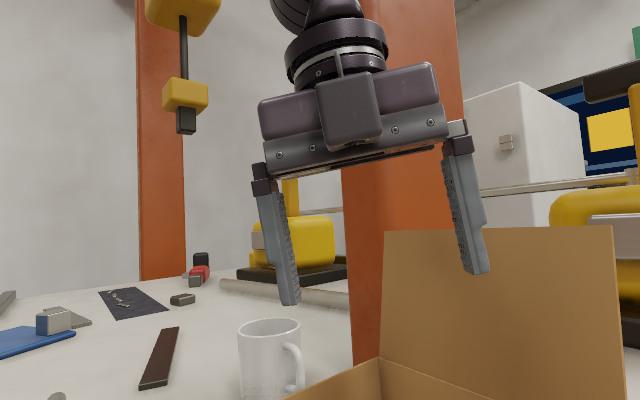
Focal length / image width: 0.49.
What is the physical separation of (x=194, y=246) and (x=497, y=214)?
7.370ft

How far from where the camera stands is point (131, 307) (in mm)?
1043

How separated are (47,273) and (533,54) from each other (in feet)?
16.632

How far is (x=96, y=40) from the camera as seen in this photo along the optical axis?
7.432 ft

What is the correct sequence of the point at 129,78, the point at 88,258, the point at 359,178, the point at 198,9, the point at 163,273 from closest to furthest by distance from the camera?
the point at 359,178
the point at 198,9
the point at 163,273
the point at 88,258
the point at 129,78

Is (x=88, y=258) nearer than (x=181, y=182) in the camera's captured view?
No

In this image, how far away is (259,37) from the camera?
3094mm

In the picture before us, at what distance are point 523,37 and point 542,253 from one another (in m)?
4.771

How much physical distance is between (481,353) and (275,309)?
72.9 centimetres

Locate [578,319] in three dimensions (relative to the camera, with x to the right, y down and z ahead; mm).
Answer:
(173, 80, 217)

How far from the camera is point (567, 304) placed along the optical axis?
0.732ft

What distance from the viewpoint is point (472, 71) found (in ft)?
14.447

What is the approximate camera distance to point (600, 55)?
3.351 m

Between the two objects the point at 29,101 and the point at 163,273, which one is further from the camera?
the point at 29,101

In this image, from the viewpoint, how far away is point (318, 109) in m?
0.179

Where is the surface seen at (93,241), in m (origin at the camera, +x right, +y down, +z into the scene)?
(-1.499, 0.275, 2.145)

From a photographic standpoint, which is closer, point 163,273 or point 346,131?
point 346,131

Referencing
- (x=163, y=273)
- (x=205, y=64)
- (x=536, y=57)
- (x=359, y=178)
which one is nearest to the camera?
(x=359, y=178)

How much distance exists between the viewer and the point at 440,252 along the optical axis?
0.305 metres

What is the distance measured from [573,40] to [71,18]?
15.303ft

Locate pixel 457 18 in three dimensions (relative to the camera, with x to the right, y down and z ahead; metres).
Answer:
(1.940, -2.560, 4.572)

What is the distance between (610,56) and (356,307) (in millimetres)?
4353

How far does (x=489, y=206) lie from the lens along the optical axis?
89.90 inches
